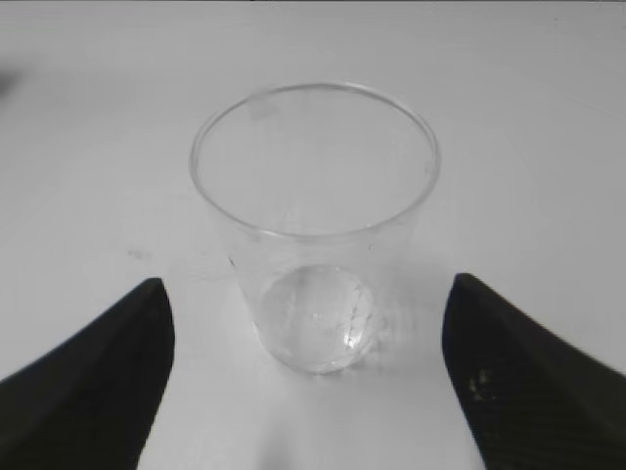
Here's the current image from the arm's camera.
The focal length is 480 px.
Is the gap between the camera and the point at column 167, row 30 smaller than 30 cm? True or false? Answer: False.
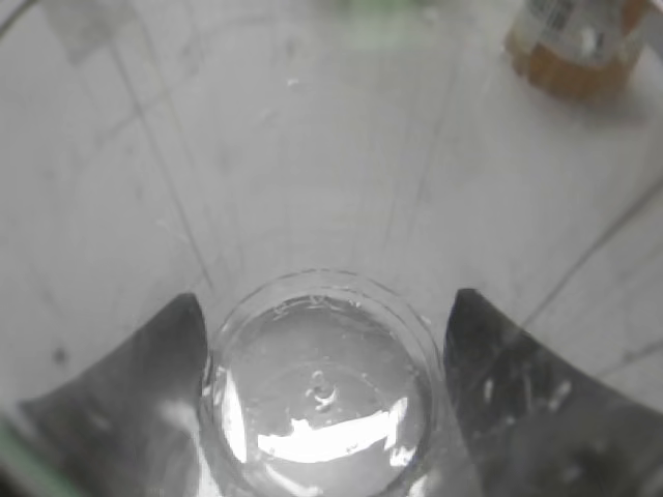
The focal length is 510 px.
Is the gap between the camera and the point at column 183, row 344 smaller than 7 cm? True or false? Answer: False.
